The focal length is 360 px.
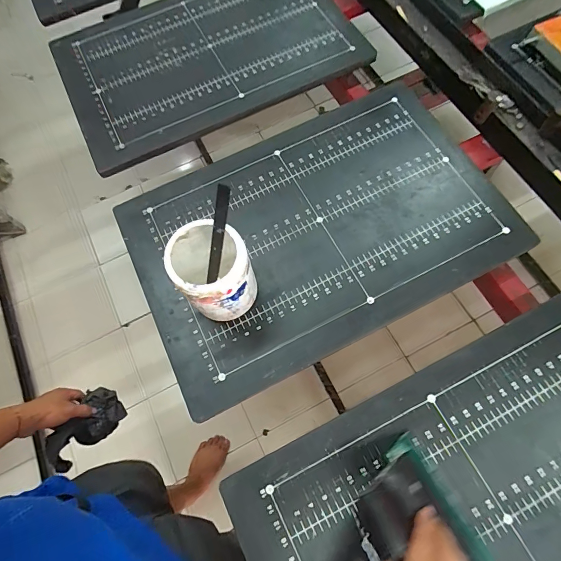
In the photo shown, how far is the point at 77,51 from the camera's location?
84.9 cm

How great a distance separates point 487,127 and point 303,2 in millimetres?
492

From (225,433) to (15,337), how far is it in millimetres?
1185

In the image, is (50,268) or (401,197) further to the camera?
(50,268)

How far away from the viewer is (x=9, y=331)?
1758 millimetres

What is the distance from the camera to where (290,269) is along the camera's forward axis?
1.924 ft

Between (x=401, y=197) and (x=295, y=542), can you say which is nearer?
(x=295, y=542)

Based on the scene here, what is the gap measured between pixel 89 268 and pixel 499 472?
173.1 centimetres

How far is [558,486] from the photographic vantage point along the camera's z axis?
1.512ft

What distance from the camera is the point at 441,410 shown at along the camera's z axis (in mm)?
500

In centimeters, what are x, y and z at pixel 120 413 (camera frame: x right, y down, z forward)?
(-30.8, 25.5, 69.8)

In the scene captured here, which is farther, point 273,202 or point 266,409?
point 266,409

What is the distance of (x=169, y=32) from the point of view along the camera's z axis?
32.77 inches

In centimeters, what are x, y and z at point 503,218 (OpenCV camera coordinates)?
(36.8, -10.3, 59.9)

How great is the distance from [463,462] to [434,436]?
0.150ft

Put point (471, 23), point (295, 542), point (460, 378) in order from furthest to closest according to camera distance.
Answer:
1. point (471, 23)
2. point (460, 378)
3. point (295, 542)

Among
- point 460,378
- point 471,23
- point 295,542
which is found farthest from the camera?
point 471,23

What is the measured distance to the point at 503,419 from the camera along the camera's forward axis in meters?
0.49

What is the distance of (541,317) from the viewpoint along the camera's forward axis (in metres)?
0.54

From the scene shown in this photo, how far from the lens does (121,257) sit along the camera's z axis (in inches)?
65.86

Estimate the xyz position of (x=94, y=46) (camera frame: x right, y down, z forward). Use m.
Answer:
(-0.437, -0.552, 0.857)

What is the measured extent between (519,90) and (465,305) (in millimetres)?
766

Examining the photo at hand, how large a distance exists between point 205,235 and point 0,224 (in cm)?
174.7
